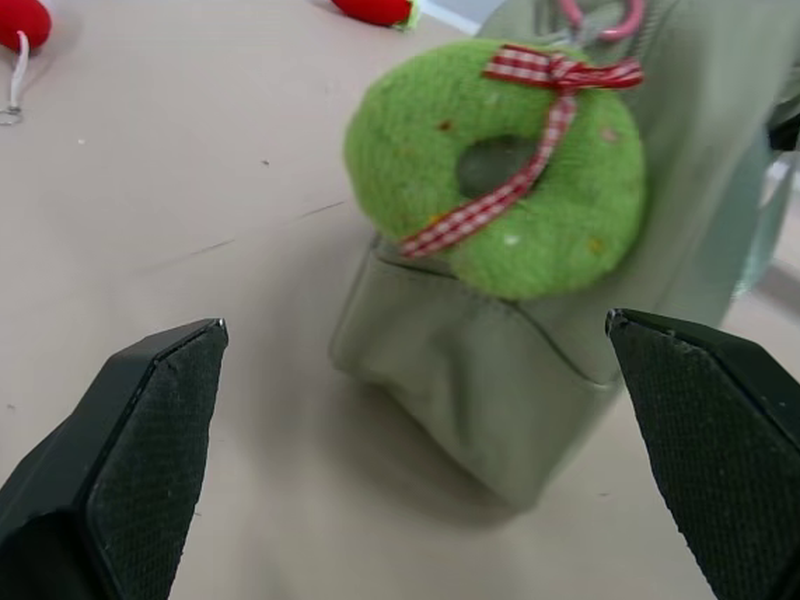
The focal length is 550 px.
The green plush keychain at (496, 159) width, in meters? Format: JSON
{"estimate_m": 0.075}

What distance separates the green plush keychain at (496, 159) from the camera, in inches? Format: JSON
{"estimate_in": 5.3}

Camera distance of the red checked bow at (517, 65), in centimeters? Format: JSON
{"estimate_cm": 12.3}

